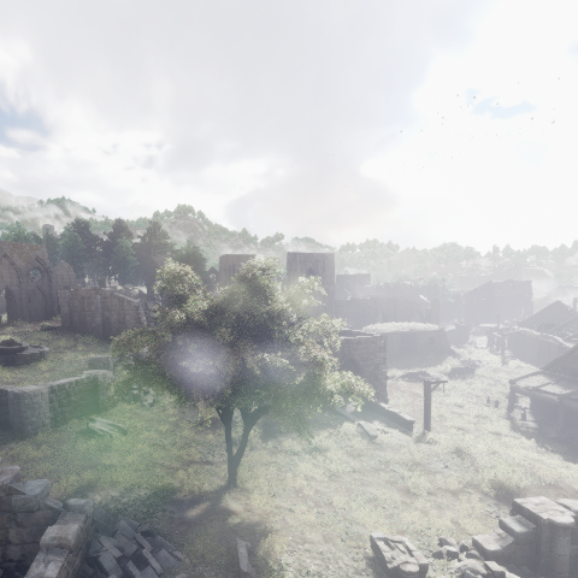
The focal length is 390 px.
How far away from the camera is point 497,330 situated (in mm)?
53010

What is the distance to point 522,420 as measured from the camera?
2869cm

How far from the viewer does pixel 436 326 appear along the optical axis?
45827mm

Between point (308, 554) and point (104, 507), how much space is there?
7.71m

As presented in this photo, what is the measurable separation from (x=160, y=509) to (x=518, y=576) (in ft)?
39.7

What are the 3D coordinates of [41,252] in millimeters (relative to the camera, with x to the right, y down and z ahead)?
(-31812, -4530, 47312)

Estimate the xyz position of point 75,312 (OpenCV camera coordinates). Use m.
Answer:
(-25.09, 2.89, 42.87)

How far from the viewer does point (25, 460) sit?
15.8 metres

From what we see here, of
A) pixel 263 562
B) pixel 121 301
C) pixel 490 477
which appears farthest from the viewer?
pixel 121 301

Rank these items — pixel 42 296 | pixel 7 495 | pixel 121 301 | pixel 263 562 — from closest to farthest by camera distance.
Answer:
pixel 7 495 → pixel 263 562 → pixel 121 301 → pixel 42 296

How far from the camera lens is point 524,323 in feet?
170

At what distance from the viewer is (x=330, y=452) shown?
1955cm

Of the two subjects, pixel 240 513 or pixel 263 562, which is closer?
pixel 263 562

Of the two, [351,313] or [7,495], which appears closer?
[7,495]

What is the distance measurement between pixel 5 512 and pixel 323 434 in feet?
51.9

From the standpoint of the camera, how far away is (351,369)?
33077 millimetres

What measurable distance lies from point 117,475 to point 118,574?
6.10 meters

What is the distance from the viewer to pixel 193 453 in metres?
18.7

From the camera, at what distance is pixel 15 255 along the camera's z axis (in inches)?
1737

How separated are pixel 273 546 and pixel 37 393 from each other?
14.4 meters

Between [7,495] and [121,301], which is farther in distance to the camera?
[121,301]

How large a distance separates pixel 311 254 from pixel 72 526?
42.4 metres

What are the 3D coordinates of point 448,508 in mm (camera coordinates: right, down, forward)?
(6671, 9358, 16098)
